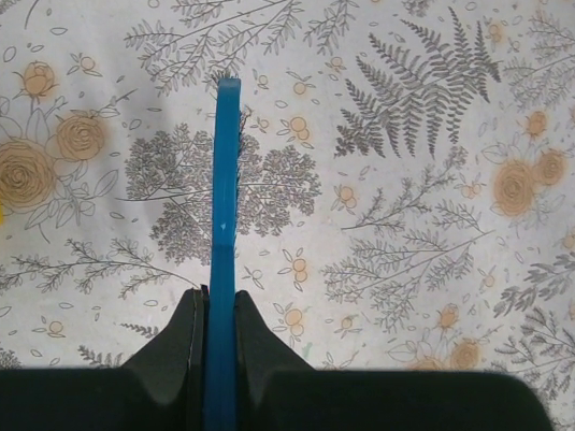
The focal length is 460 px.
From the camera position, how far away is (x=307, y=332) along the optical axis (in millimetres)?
329

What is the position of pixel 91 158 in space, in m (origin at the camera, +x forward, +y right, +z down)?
(0.267, -0.118, -0.034)

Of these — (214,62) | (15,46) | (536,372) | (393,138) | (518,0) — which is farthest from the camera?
(536,372)

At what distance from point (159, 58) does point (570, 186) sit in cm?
35.5

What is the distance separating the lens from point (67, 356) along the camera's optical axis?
26.4 cm

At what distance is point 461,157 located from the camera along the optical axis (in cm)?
37.7

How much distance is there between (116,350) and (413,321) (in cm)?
22.1

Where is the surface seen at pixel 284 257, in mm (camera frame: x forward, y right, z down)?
(320, -3, 29)

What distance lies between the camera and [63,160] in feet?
0.854

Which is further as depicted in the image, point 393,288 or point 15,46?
point 393,288

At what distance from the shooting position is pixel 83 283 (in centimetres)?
26.7

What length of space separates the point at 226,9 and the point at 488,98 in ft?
0.711

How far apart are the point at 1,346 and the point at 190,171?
0.509 feet

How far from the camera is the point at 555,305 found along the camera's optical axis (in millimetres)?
424

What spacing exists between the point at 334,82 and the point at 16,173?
8.46 inches

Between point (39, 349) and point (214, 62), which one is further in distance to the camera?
point (214, 62)

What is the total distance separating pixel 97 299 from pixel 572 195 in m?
0.396

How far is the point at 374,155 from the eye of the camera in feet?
1.134

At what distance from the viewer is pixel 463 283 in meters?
0.383

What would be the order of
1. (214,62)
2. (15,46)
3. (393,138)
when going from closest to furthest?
(15,46) → (214,62) → (393,138)

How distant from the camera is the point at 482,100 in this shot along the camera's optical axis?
0.382 metres

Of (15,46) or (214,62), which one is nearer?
(15,46)

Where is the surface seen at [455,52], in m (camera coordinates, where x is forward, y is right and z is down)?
(0.370, 0.124, -0.122)
